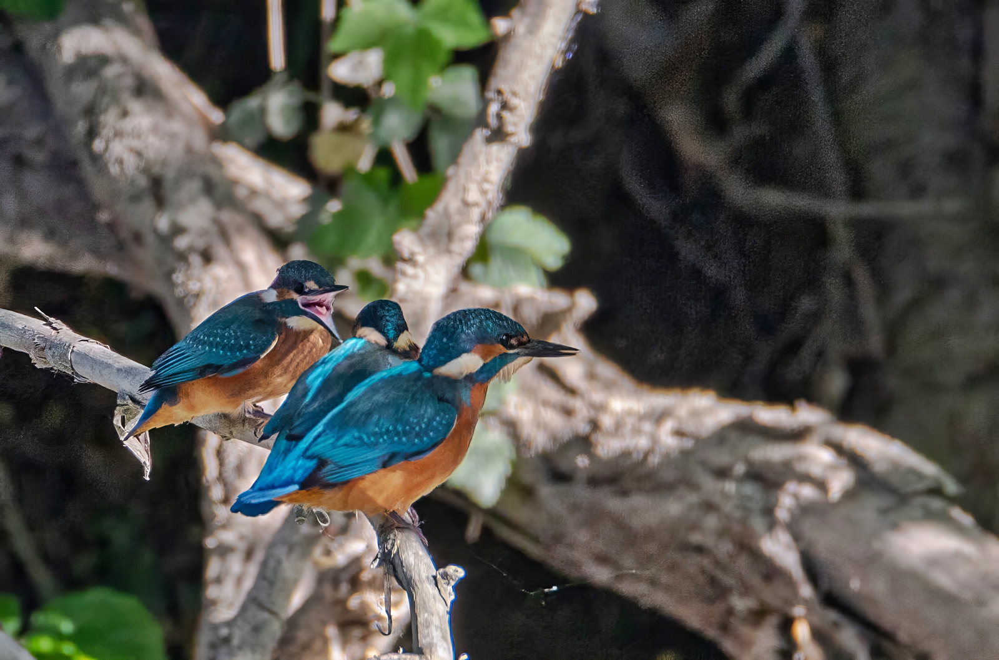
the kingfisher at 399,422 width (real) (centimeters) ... 5
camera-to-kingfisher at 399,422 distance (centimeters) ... 39
